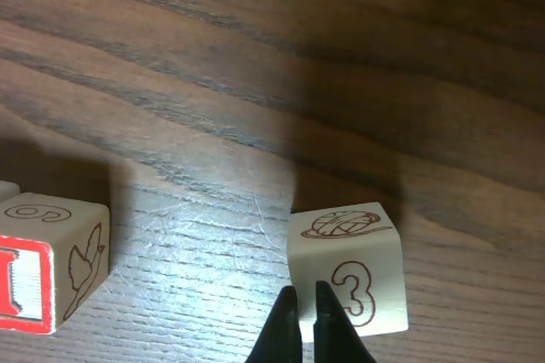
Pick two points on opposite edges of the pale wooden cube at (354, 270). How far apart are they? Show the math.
True size: about 3.1 cm
Edges: (291, 278), (403, 265)
Size in the image = sqrt((403 - 291)^2 + (278 - 265)^2) = 113 px
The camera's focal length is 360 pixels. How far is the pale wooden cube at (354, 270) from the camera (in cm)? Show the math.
Distance = focal length * true size / size in the image = 360 * 3.1 / 113 = 9.9 cm
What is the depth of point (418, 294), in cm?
13.0
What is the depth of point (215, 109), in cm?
11.3
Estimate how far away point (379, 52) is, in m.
0.11
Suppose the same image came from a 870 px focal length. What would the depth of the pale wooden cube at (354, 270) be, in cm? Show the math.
Distance = focal length * true size / size in the image = 870 * 3.1 / 113 = 23.9 cm
